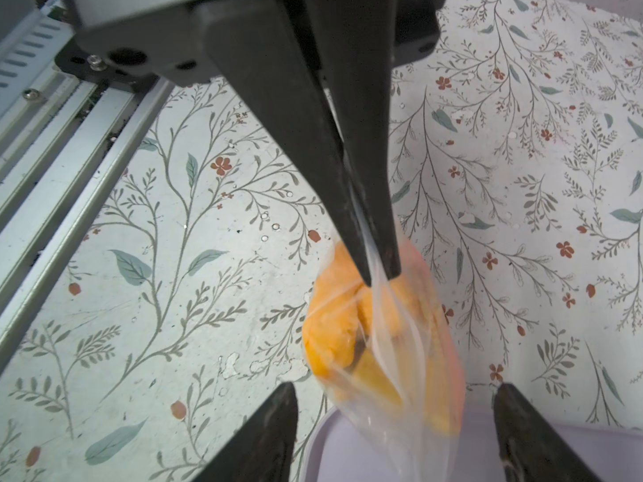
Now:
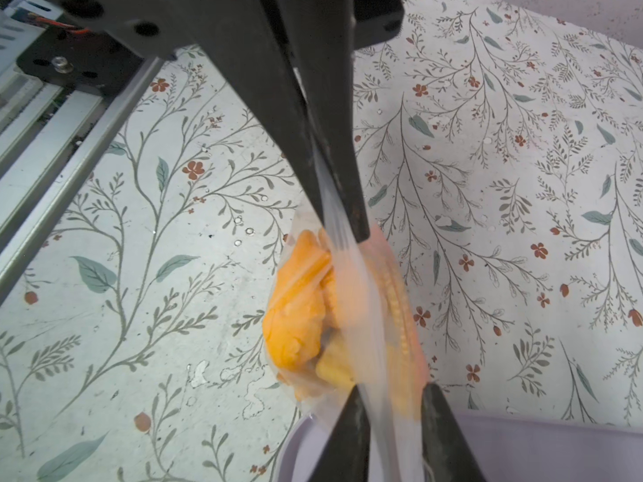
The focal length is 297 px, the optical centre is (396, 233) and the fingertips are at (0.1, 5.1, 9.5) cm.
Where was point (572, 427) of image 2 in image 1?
[598, 431]
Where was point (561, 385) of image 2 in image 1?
[586, 387]
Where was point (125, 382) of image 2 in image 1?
[162, 371]
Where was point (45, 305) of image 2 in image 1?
[88, 296]
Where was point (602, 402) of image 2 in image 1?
[628, 405]
